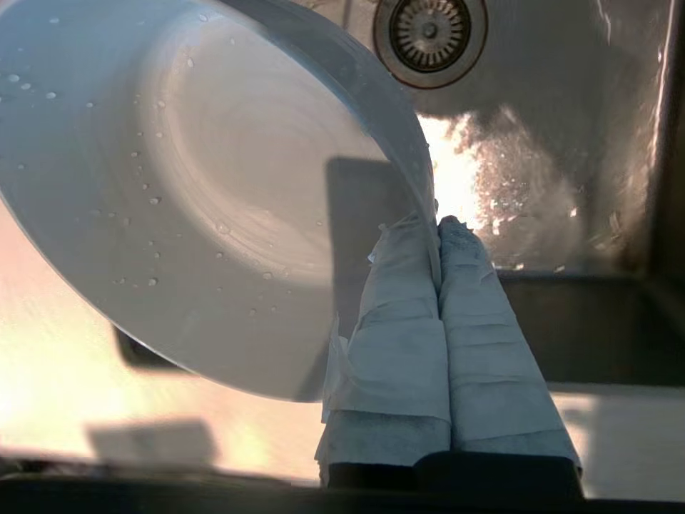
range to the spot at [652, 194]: 44.0 centimeters
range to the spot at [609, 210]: 45.5 centimeters
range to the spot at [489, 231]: 49.5 centimeters
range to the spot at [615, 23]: 42.0 centimeters
